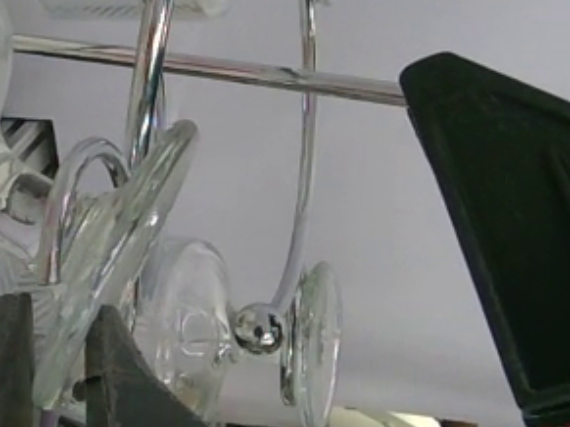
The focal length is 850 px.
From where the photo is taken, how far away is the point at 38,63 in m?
0.571

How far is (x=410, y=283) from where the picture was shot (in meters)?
0.654

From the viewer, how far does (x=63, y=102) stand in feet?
1.945

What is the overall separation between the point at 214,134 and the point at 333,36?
0.368ft

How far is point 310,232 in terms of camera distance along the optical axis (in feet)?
2.078

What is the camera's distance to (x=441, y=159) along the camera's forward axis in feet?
0.669

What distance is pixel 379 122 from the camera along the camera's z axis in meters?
0.562

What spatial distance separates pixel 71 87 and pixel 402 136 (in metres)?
0.225

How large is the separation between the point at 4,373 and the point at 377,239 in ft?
1.768

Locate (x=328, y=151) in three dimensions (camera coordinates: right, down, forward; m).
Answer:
(0.025, -0.041, 0.582)

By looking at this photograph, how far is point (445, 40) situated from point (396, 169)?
99 millimetres

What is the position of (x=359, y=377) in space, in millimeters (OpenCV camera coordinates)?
(58, 136, 736)

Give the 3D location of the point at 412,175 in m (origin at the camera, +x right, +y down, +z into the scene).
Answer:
(0.079, -0.025, 0.586)

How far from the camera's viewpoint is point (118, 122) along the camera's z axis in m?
0.600

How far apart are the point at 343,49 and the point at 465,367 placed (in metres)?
0.299

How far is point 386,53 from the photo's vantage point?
0.529 metres

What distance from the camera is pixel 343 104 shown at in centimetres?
55.7
